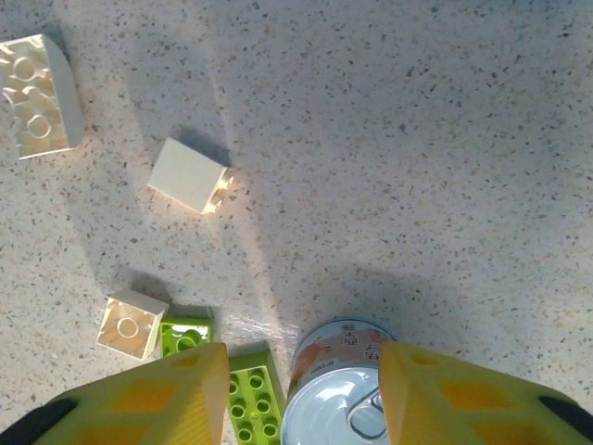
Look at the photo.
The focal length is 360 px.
Which side of the image centre is crowded by the small white lego at [188, 176], left or right? -> left
In a selfie-style mirrored version of this photo, is the small white lego at [188, 176] on the left side? -> no
Because of the lime green lego at [180, 334], which side of the frame is the safe lane, right or left? -> right
